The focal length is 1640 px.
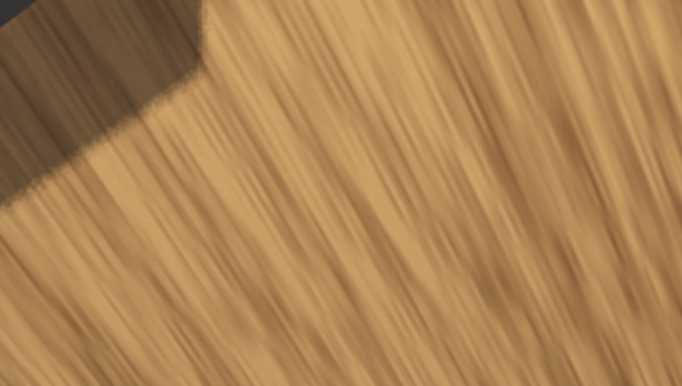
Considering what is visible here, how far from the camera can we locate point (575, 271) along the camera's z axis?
1.088 ft

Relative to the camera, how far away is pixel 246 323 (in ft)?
1.090

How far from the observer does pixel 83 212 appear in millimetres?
310

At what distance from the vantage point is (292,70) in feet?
0.964

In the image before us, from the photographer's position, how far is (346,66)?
294mm

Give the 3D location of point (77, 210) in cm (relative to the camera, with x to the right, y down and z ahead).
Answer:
(-5.0, 0.3, 30.9)

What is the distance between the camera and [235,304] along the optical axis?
32.9 centimetres

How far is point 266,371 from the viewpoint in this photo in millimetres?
342

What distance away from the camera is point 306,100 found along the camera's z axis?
29.8cm

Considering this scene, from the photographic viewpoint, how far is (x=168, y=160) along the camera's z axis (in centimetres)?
30.4

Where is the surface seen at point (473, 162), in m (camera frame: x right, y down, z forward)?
(0.025, -0.006, 0.311)
